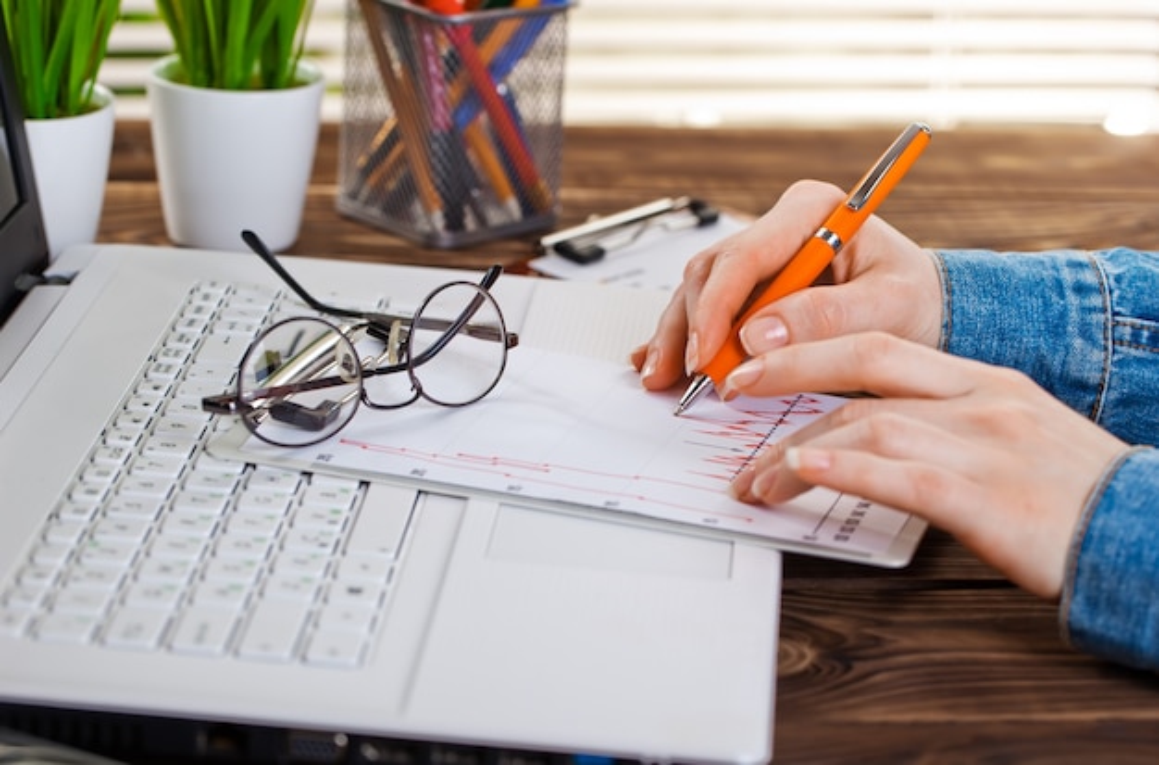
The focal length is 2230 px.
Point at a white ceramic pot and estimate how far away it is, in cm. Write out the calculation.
Pixel: (234, 158)
Endpoints: (223, 91), (245, 249)
Apparent span = √((245 - 223)² + (249 - 91)²) = 160 px
True span ≈ 7.2 cm
Depth = focal length · true span / apparent span = 2230 · 7.2 / 160 = 100.3 cm
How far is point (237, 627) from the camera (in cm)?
72.3
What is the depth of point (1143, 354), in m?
0.896
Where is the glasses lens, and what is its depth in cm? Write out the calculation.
Pixel: (299, 382)
Endpoints: (263, 439), (334, 326)
Apparent span = √((334 - 263)² + (439 - 326)²) = 133 px
True span ≈ 5.0 cm
Depth = focal length · true span / apparent span = 2230 · 5.0 / 133 = 83.8 cm
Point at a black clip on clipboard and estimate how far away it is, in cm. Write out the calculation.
Pixel: (628, 228)
Endpoints: (543, 250), (715, 208)
Apparent span = √((715 - 543)² + (250 - 208)²) = 177 px
True span ≈ 8.4 cm
Depth = focal length · true span / apparent span = 2230 · 8.4 / 177 = 105.8 cm
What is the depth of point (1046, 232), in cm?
109.3
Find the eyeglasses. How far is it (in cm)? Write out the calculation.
Pixel: (365, 362)
Endpoints: (202, 399), (517, 336)
Apparent span = √((517 - 202)² + (399 - 336)²) = 321 px
True span ≈ 12.3 cm
Depth = focal length · true span / apparent span = 2230 · 12.3 / 321 = 85.4 cm
